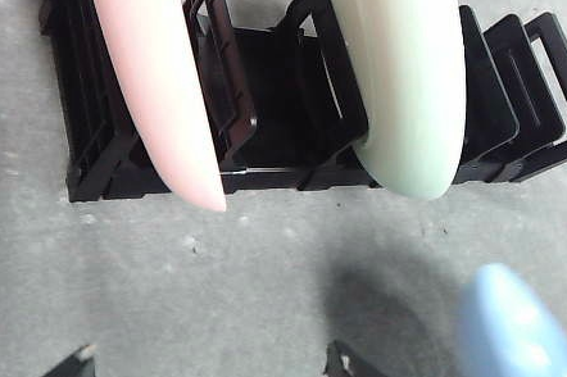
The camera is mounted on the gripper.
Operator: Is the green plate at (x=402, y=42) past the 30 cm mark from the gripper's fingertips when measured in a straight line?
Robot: no
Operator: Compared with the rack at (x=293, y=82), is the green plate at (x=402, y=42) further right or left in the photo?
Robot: right
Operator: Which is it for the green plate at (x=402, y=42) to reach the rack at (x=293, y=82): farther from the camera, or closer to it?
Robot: farther
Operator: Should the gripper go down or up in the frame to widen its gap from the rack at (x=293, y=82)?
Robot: down
